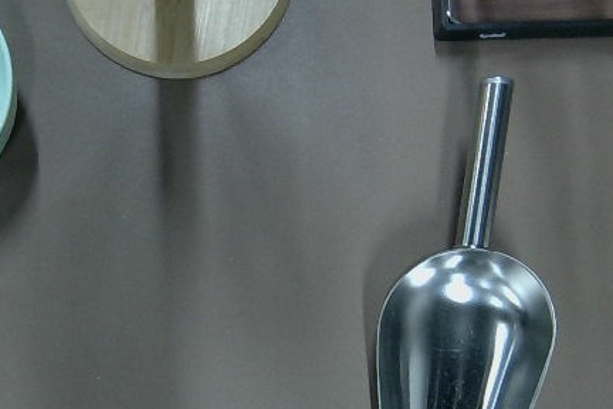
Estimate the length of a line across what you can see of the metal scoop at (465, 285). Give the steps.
Real size ≈ 8.0 cm
Edge pixels: (412, 267), (554, 315)
Apparent size = √((554 − 412)² + (315 − 267)²) = 150 px
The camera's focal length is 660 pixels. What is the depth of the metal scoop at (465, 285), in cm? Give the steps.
Distance from the camera = focal length × real size ÷ apparent size = 660 × 8.0 ÷ 150 = 35.2 cm
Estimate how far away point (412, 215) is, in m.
0.405
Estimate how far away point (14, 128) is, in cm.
41.6
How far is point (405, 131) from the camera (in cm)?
40.9
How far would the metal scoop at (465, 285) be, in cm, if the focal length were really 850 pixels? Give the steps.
Distance from the camera = focal length × real size ÷ apparent size = 850 × 8.0 ÷ 150 = 45.3 cm
